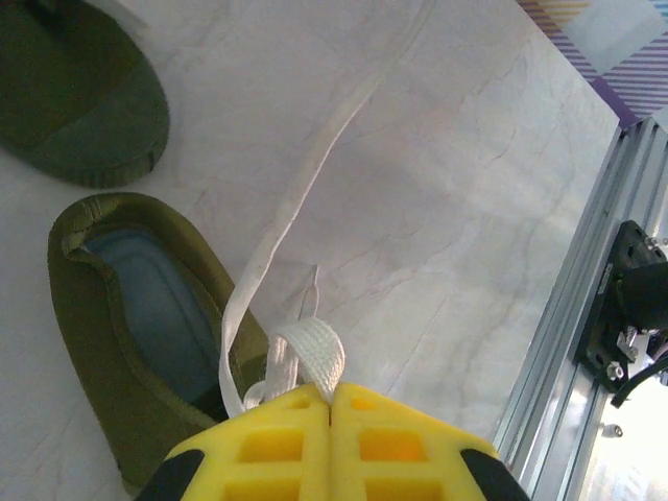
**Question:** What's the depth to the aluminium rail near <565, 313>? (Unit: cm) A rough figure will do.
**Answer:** 38 cm

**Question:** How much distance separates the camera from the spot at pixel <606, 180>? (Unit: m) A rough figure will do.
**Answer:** 0.48 m

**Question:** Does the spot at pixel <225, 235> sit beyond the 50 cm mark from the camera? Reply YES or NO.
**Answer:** NO

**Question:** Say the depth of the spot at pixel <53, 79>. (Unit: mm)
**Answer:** 211 mm

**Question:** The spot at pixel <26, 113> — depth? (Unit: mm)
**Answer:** 204 mm

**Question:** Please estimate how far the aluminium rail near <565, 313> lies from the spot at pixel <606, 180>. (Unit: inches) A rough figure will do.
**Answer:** 8 in

